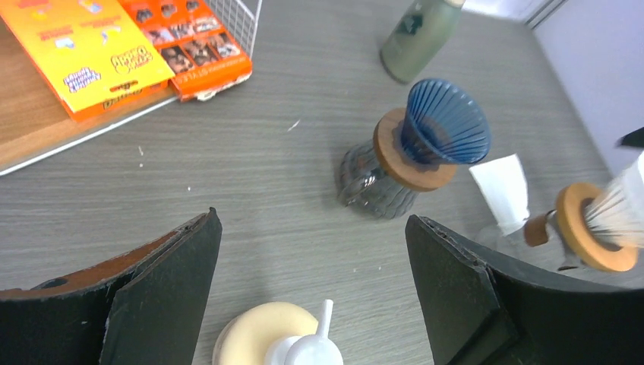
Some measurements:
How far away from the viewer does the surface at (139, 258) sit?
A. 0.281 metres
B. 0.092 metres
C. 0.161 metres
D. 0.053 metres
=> B
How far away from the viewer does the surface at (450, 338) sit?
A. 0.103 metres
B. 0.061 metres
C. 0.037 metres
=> A
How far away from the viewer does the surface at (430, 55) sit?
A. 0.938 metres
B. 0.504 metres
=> B
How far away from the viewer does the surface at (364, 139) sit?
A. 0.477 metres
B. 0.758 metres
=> A
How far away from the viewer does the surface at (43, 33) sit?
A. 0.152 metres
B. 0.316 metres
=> B
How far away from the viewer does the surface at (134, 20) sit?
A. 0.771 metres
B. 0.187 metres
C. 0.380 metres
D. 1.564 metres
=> C
